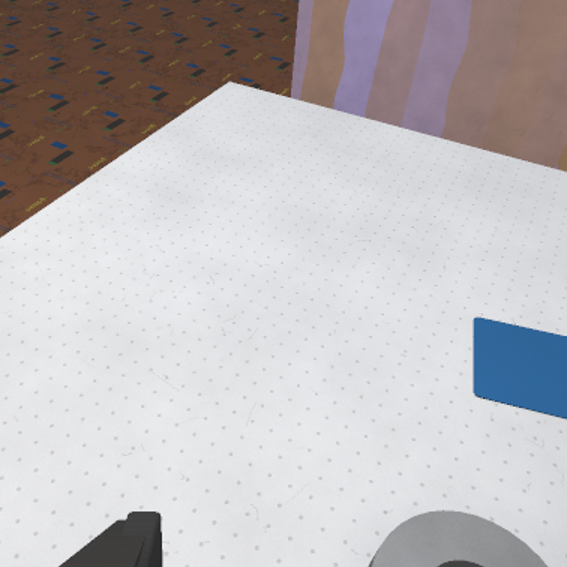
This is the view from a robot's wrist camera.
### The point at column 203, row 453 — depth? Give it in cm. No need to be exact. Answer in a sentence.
I'd estimate 21 centimeters.

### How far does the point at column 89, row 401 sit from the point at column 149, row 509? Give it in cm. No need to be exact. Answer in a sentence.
It comes to 6 centimeters.

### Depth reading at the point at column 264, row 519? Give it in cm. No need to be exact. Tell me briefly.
Roughly 19 centimeters.

